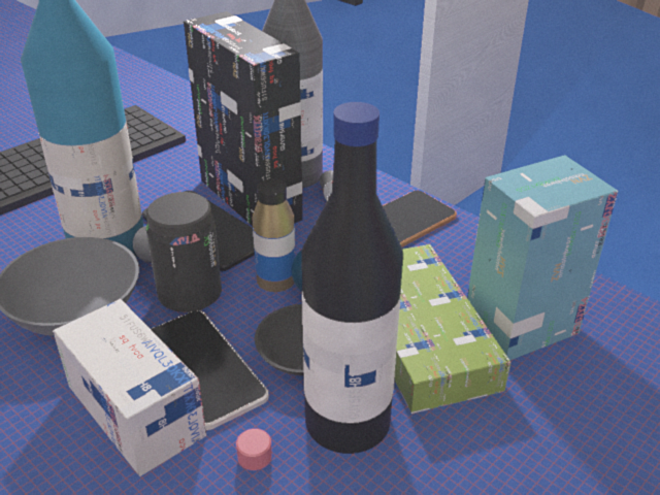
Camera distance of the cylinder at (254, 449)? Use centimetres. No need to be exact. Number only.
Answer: 62
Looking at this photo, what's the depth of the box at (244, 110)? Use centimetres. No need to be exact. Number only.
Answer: 82
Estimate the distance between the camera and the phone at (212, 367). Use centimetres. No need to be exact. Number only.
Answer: 71
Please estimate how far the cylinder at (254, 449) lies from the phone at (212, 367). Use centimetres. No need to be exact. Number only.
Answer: 12
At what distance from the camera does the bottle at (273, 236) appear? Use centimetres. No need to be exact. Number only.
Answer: 77
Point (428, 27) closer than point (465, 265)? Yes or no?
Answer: No
